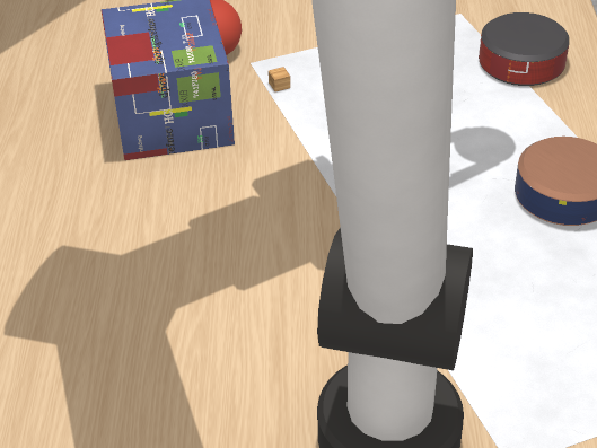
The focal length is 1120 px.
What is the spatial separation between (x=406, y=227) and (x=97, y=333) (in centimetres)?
37.7

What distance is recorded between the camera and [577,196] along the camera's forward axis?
916mm

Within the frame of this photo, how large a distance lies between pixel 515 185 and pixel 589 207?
72 mm

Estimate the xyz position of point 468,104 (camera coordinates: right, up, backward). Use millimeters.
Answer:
(162, 114, -1069)

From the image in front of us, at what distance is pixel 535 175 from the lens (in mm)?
935

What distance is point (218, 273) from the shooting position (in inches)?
35.69

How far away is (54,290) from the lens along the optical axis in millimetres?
896

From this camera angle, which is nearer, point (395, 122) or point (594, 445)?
point (395, 122)

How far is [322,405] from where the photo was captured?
76.1 centimetres

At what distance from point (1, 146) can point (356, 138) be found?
61.8 centimetres

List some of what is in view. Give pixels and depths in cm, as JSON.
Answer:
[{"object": "box", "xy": [168, 77], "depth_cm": 96.7}, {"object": "can", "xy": [524, 49], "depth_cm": 107.4}, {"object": "cube", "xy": [279, 79], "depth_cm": 108.1}]

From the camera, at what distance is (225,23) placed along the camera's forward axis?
1.098 meters

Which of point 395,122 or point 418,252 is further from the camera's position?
point 418,252

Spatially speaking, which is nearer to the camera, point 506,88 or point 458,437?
point 458,437

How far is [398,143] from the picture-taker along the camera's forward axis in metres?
0.493

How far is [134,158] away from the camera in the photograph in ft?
3.336

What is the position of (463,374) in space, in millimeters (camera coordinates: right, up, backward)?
(121, -110, -823)

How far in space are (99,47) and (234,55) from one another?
0.140m
